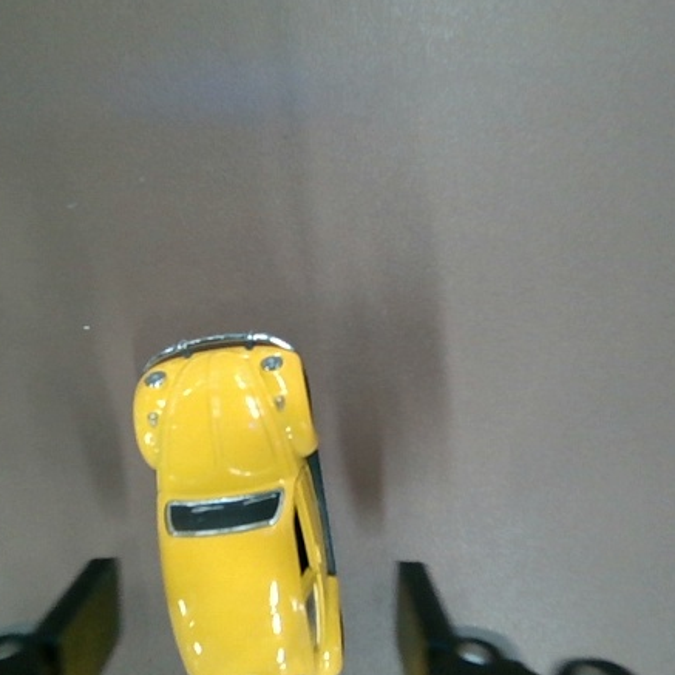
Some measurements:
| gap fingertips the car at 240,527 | 3.0 cm |
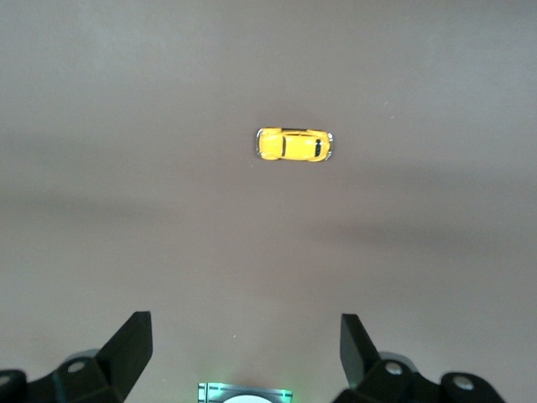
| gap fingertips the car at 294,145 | 33.5 cm |
